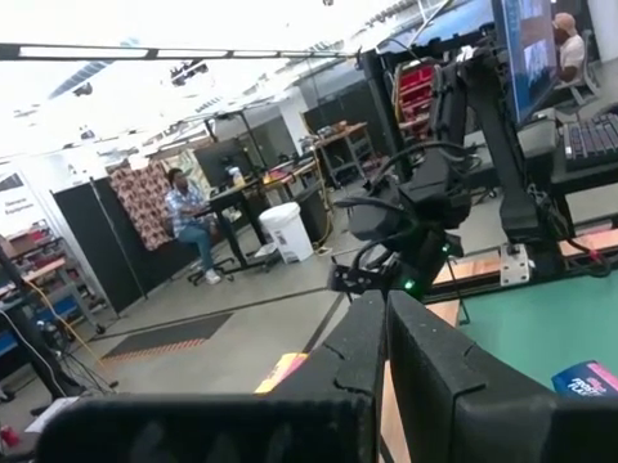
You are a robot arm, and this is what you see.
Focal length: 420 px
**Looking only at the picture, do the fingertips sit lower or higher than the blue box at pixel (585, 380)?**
higher

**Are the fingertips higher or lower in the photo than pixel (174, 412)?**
higher

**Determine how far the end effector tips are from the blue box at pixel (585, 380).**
318 millimeters

